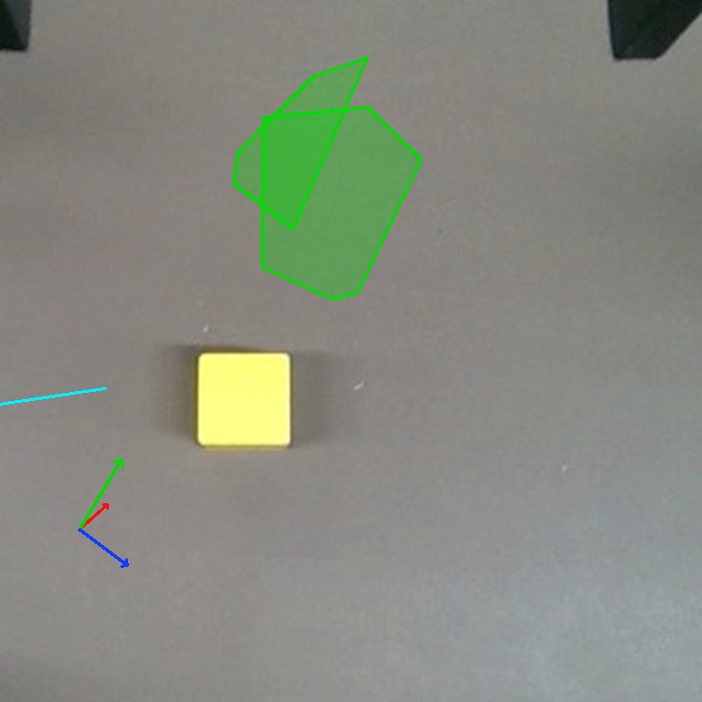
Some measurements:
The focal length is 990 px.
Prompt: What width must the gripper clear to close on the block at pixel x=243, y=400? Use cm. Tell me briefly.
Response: For the block at pixel x=243, y=400, the width is 5.4 cm.

